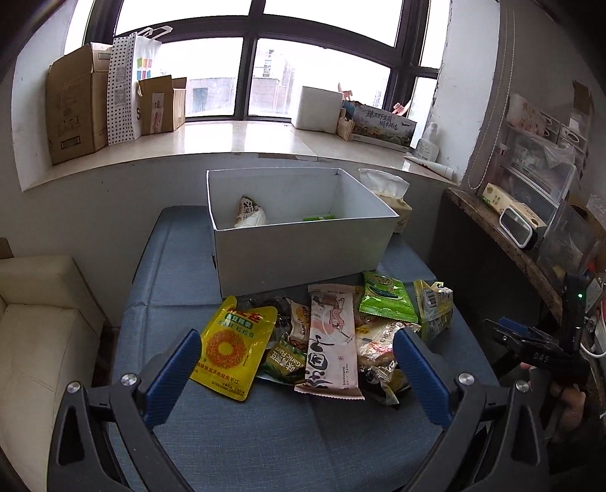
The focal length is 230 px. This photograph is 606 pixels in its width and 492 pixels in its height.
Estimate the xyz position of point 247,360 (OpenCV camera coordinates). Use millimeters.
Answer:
(-60, 115, 250)

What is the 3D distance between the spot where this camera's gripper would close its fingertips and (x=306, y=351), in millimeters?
141

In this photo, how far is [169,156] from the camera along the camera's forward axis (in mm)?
422

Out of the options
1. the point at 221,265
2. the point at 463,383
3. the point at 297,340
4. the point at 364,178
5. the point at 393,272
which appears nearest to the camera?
the point at 463,383

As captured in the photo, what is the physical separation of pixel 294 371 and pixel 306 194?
376mm

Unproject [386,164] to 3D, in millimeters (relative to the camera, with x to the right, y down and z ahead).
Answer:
(250, -278, 588)

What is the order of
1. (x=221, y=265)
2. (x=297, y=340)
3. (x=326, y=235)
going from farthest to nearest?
(x=326, y=235)
(x=221, y=265)
(x=297, y=340)

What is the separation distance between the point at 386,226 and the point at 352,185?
0.148 metres

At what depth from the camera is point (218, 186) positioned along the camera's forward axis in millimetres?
412

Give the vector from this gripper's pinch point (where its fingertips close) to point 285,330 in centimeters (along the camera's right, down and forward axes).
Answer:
(-1.7, 5.0, 15.0)

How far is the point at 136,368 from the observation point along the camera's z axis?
0.714 feet

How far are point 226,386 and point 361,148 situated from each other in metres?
0.758

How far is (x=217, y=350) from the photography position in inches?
9.85

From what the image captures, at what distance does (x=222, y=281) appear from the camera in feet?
1.000

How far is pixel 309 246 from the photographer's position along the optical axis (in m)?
0.322

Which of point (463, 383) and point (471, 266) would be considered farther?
point (471, 266)

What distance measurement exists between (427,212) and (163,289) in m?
0.794

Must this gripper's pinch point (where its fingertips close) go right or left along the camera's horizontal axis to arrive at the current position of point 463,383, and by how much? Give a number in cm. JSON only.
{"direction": "right", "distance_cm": 6.0}

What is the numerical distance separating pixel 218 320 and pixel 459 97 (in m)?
1.020

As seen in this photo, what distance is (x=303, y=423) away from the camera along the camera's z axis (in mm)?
215

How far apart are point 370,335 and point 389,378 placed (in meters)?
0.063

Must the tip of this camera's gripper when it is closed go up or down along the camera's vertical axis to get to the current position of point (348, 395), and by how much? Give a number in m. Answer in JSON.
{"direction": "down", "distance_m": 0.100}

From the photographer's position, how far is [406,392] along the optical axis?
0.828 ft

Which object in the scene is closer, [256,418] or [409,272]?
[256,418]

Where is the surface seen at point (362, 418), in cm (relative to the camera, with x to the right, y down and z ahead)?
(7.5, 18.6, 22.4)

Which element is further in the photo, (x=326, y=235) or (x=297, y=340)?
(x=326, y=235)

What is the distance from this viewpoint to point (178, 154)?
1.401 ft
